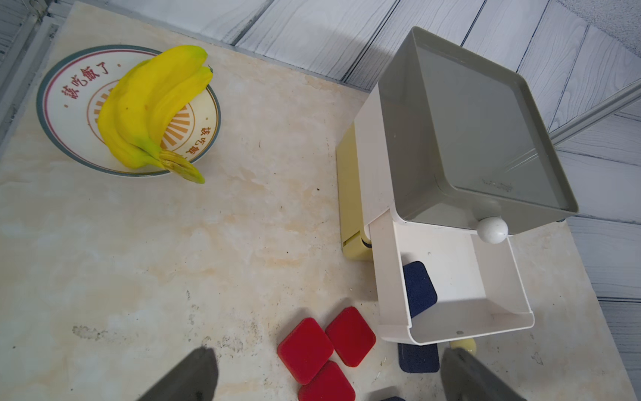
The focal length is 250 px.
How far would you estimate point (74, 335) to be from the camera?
0.811ft

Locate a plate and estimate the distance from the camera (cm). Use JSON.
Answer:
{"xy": [67, 130], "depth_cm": 30.7}

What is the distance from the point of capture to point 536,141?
1.030 ft

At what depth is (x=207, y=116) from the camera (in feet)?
1.248

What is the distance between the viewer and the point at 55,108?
0.310 meters

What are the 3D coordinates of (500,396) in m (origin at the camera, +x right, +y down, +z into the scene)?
(0.048, 0.049, 0.064)

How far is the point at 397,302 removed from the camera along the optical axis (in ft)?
0.883

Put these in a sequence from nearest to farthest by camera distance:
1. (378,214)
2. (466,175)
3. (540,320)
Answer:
(466,175) < (378,214) < (540,320)

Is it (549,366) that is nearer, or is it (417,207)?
(417,207)

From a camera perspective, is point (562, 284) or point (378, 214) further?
point (562, 284)

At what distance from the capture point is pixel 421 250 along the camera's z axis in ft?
1.094

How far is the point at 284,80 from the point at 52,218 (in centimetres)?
38.6

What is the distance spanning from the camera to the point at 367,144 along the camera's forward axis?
357 mm

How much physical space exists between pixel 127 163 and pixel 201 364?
29.7cm

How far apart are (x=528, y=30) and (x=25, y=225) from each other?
82.7 cm

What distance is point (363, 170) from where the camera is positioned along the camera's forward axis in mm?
359

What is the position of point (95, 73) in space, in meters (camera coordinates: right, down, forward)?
(-0.303, -0.159, 0.347)

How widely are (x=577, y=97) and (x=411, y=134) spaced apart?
0.703 meters
